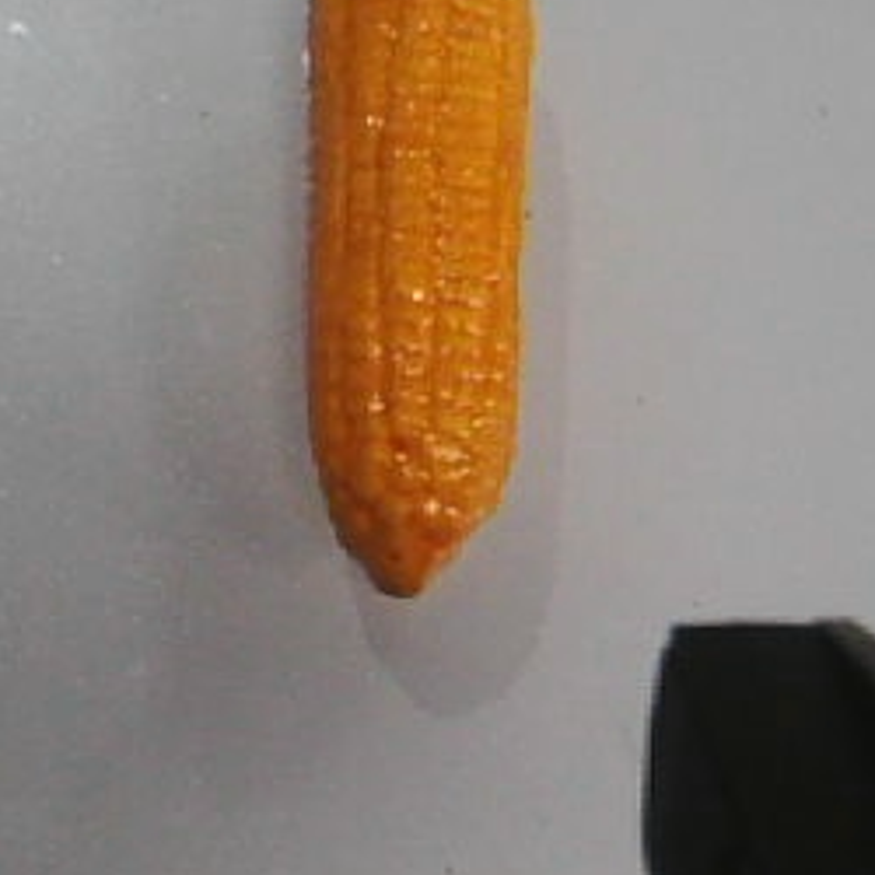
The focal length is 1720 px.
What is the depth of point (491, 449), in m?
0.300
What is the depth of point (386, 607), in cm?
31.9
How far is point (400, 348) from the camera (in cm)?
29.8
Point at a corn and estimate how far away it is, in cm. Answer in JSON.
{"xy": [418, 288], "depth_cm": 30.1}
